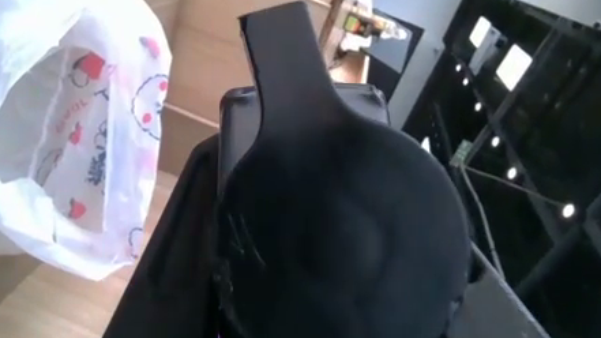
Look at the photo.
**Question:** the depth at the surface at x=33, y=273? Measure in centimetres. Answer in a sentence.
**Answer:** The surface at x=33, y=273 appears at a camera distance of 59 centimetres.

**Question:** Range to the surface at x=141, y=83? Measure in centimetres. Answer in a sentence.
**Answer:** From the lens, the surface at x=141, y=83 is about 48 centimetres away.

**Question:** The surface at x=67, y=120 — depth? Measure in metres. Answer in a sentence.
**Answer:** From where the picture was taken, the surface at x=67, y=120 is about 0.52 metres away.

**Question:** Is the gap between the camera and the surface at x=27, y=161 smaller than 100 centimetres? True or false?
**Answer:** true

